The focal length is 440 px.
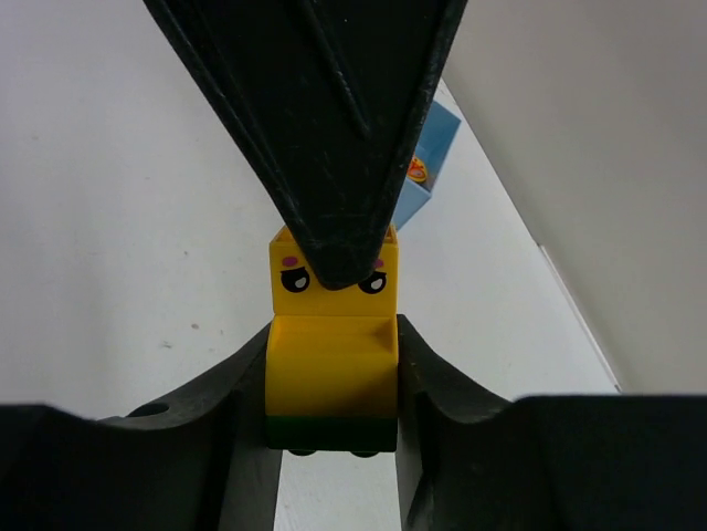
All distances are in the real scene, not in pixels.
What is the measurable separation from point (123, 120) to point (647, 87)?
1.954 ft

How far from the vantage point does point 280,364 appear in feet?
0.346

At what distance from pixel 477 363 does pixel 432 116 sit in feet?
1.047

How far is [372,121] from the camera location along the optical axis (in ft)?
0.289

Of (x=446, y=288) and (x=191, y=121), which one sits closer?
(x=191, y=121)

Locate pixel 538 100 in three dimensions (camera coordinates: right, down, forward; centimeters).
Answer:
(27.2, -25.0, 64.4)

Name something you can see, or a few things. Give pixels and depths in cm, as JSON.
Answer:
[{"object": "dark green lego", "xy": [331, 430], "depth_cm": 10.6}]

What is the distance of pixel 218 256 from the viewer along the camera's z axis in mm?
407

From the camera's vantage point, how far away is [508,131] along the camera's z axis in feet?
2.281

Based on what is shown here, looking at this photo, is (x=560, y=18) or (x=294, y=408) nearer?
(x=294, y=408)

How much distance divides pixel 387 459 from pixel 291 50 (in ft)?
1.231

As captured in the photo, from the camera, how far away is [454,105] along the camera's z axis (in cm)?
71.7

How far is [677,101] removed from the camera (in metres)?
0.499

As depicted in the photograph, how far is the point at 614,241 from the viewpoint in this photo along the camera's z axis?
22.85 inches

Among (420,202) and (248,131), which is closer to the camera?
(248,131)

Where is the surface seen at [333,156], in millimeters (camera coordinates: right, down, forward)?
(-5, -23, 91)

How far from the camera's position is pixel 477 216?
1.993 feet

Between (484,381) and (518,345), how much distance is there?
0.261 ft
